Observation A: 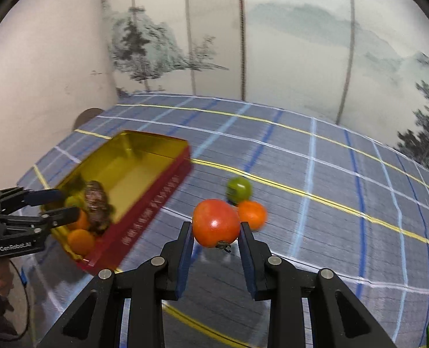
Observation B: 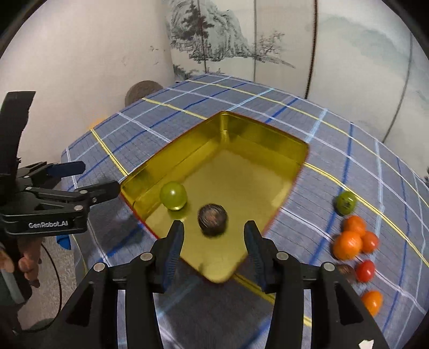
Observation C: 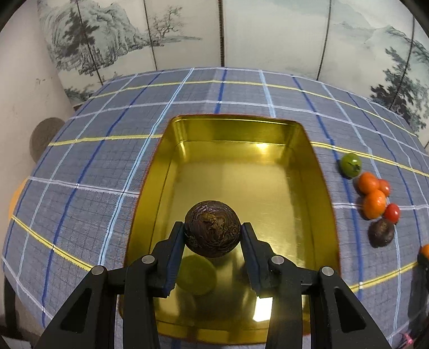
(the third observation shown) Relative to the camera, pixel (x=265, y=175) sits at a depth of 0.21 meters.
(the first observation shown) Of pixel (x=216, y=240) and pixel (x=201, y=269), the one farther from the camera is pixel (x=201, y=269).
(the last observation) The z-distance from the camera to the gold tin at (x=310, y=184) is 0.18 meters.
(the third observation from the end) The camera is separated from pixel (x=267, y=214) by 0.22 meters.
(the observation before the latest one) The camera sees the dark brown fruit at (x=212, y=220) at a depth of 0.19 meters.
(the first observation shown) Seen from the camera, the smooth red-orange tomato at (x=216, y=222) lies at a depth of 0.10 meters.
